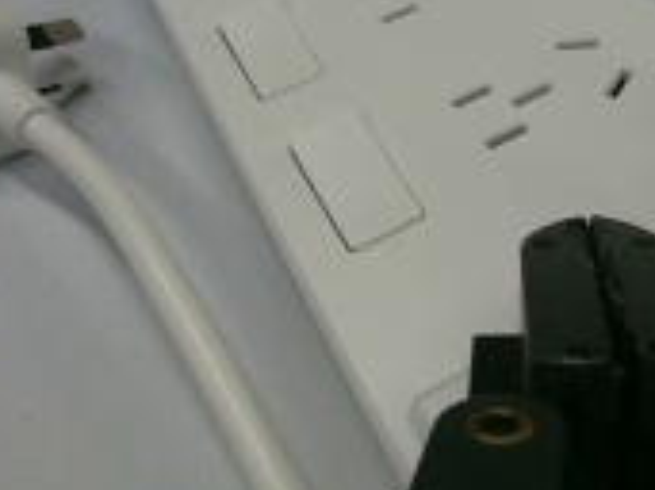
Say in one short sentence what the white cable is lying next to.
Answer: The white cable is next to a white panel with switches and sockets.
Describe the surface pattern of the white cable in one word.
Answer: Plain
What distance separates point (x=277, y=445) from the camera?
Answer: 13.2 cm
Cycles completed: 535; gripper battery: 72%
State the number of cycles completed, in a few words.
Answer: 535 cycles
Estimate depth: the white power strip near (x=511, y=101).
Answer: 14.5 cm
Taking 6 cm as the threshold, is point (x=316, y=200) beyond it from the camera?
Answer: yes
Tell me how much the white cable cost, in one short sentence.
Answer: I can't tell what the cable cost from the photo.
